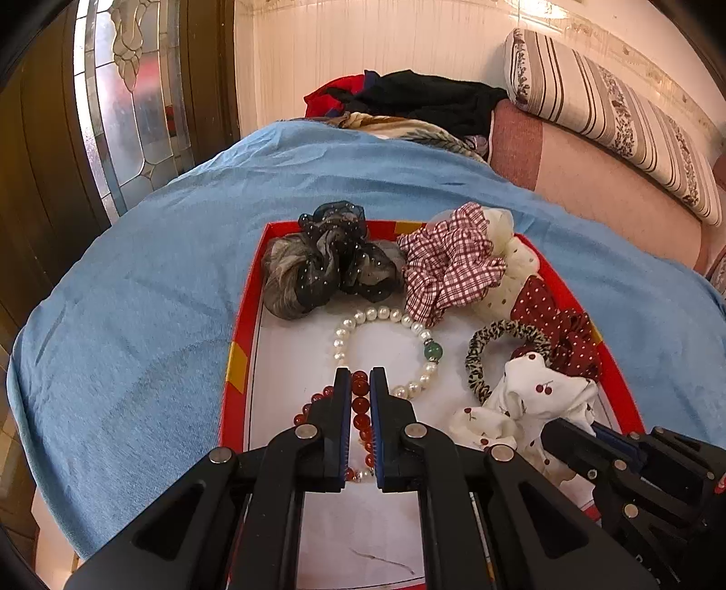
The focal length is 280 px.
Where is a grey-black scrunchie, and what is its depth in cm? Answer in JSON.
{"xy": [326, 258], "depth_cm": 16.4}
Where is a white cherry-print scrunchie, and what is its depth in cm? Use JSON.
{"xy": [535, 399], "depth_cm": 10.7}
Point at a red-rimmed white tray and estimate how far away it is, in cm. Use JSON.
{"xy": [236, 363], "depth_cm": 13.8}
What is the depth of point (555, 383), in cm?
10.4
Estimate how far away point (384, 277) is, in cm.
18.1
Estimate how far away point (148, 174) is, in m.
0.57
